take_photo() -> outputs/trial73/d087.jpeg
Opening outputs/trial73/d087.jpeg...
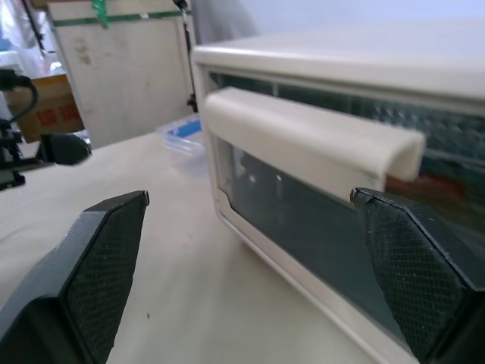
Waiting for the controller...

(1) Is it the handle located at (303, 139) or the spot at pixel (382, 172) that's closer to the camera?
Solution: spot at pixel (382, 172)
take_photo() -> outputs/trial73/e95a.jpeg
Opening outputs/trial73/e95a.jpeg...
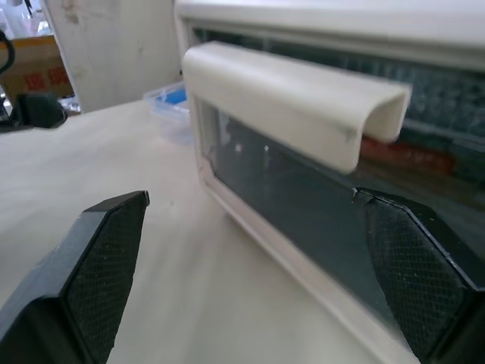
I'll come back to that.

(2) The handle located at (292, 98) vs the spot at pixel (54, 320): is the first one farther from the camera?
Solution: yes
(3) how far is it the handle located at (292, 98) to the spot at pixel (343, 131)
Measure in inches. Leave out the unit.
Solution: 1.2
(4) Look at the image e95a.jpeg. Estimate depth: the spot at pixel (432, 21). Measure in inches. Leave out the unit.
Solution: 3.9
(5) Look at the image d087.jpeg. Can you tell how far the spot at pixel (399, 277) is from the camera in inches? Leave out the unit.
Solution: 3.0
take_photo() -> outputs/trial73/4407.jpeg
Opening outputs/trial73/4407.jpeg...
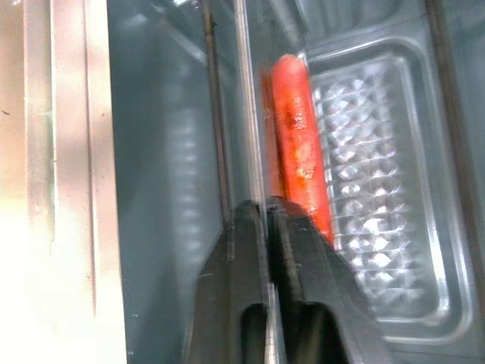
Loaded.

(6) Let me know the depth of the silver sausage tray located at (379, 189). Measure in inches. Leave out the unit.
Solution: 10.7
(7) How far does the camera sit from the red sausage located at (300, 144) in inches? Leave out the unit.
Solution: 4.6
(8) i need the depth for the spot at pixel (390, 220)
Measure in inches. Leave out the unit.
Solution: 10.4
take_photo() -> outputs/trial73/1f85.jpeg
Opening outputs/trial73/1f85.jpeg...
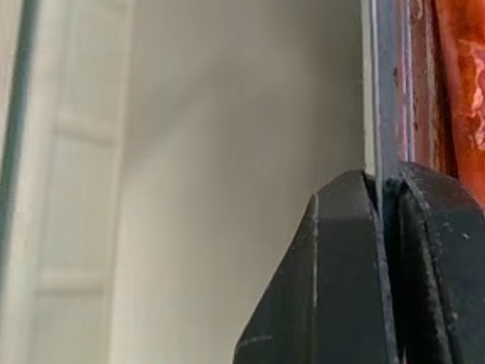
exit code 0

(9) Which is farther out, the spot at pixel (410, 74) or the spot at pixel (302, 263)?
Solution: spot at pixel (410, 74)
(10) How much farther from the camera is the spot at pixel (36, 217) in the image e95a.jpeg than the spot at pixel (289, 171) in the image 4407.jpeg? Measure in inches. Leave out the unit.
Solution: 8.4
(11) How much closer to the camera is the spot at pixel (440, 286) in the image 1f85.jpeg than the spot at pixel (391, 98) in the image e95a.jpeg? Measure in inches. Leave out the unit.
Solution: 1.5
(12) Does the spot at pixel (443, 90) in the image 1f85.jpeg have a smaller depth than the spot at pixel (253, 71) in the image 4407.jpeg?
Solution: no
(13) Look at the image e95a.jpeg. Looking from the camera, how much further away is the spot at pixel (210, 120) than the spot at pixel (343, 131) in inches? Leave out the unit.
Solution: 6.4
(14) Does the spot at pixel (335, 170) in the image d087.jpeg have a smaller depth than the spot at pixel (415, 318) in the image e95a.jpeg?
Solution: no
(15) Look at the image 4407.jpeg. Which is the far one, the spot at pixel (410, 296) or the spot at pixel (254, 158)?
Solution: spot at pixel (410, 296)
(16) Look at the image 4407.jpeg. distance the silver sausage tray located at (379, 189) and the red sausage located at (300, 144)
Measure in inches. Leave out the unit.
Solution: 7.4
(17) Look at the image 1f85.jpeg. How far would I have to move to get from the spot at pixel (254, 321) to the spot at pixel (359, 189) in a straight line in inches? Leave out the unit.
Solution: 1.0
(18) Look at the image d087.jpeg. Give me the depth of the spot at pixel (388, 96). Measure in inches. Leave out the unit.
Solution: 5.3
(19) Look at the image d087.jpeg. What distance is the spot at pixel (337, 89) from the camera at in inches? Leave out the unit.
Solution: 6.4
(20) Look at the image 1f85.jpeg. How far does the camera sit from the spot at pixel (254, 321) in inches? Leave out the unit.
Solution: 2.7
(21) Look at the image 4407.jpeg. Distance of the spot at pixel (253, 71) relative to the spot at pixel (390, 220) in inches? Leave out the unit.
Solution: 8.7
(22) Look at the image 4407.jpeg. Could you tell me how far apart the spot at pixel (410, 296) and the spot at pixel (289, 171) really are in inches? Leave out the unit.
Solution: 8.2
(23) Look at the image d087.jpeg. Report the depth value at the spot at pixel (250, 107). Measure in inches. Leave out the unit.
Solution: 7.0
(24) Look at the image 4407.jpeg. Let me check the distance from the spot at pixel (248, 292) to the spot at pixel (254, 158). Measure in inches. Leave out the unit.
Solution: 1.6
